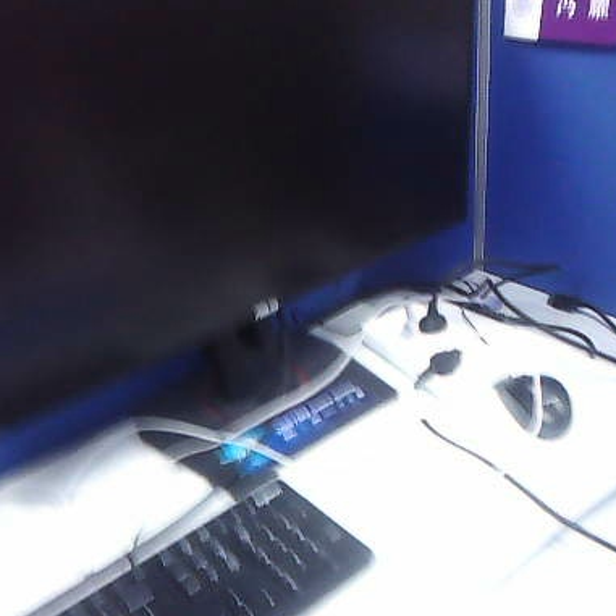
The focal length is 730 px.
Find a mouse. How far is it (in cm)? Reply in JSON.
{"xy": [544, 416], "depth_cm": 75.2}
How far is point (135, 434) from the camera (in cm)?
81.8
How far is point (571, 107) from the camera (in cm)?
98.7
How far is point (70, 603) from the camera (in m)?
0.62
